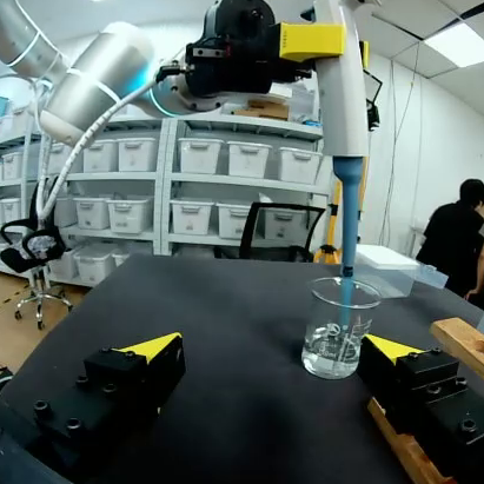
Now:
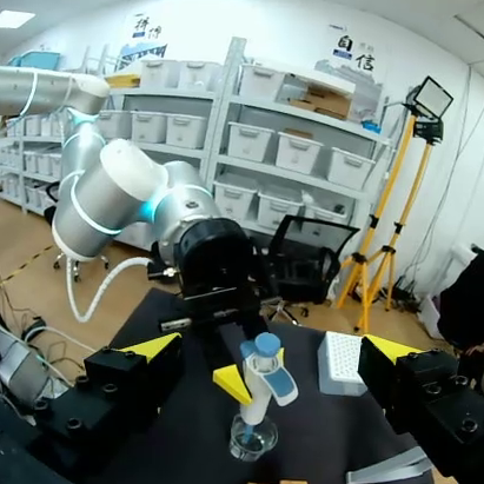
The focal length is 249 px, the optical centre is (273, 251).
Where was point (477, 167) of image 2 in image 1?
[416, 148]
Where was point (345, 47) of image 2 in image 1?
hidden
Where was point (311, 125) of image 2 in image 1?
[256, 136]
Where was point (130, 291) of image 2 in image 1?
hidden
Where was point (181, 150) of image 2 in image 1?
[135, 174]
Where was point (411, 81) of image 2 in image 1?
hidden
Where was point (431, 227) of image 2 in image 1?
[387, 213]
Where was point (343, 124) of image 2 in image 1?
[286, 124]
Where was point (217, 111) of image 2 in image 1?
[166, 130]
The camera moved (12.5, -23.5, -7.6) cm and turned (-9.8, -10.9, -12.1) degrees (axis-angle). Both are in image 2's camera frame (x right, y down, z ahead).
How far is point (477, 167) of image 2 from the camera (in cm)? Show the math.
In image 1: (416, 148)
Lens distortion: too large to triangulate
Depth by eye ~ 178.3 cm
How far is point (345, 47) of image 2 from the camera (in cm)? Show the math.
In image 1: hidden, so can't triangulate
Depth by eye ~ 151.8 cm
